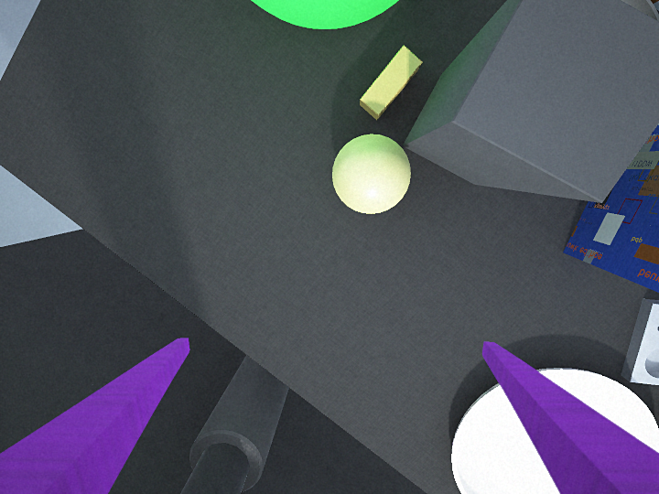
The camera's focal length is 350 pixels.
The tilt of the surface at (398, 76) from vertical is 90 degrees.
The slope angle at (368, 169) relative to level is 10 degrees.
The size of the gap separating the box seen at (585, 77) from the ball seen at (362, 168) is 6 mm.
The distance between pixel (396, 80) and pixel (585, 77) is 174 mm.
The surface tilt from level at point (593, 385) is 34 degrees.
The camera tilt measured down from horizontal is 77 degrees.
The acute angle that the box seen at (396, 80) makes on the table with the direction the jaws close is 50 degrees.
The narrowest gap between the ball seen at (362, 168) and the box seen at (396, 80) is 16 mm.
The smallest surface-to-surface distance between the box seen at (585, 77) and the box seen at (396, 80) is 21 mm.
